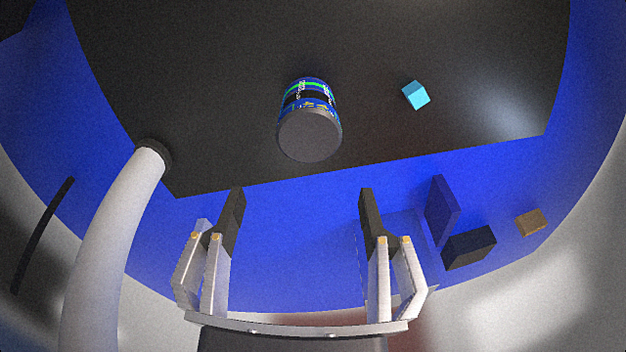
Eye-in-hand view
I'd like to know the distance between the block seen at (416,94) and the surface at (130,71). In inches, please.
18.0
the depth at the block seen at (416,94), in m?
0.283
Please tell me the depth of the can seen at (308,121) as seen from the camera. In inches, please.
8.8
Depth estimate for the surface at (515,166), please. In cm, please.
132.5
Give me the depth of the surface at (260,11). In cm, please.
22.6
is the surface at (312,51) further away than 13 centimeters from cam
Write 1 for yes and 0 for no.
1
